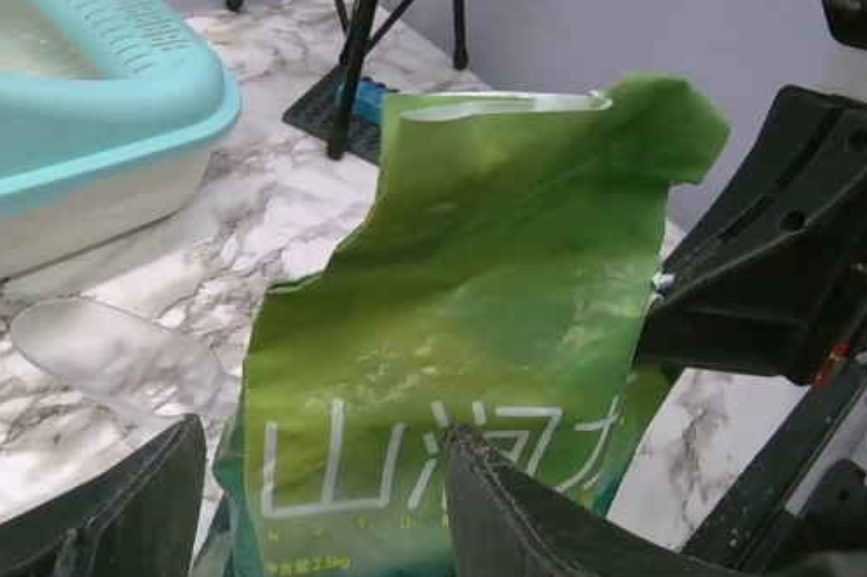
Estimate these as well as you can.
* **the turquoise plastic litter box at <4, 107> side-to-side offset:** Left: 180 millimetres.
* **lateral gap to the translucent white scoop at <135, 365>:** Left: 133 millimetres.
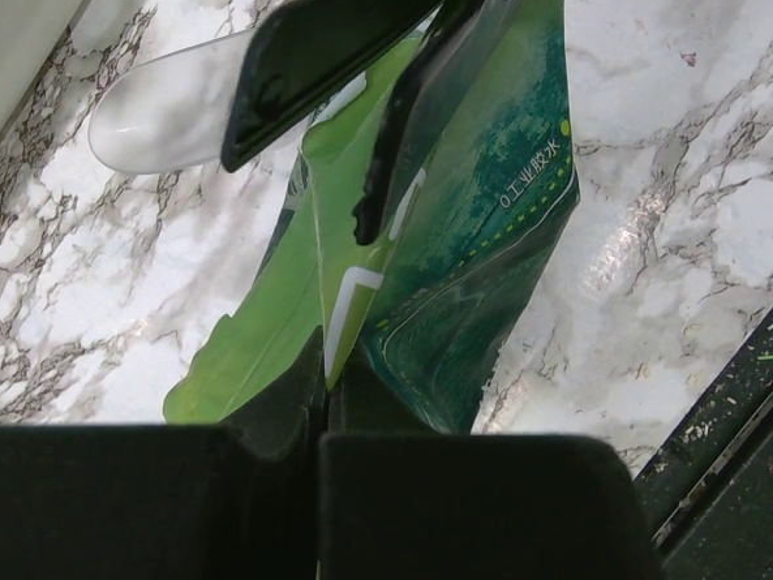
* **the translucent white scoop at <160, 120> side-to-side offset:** Left: 111 millimetres.
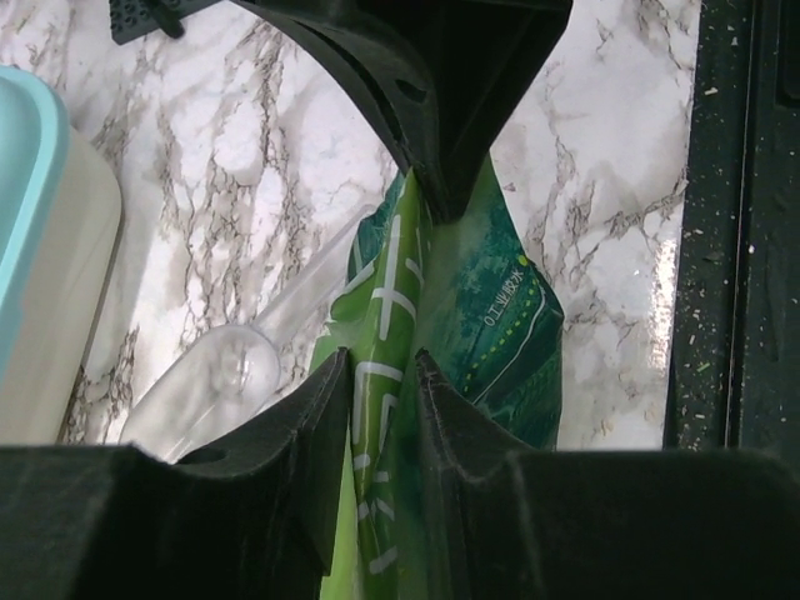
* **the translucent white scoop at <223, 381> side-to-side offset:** Left: 123 millimetres.
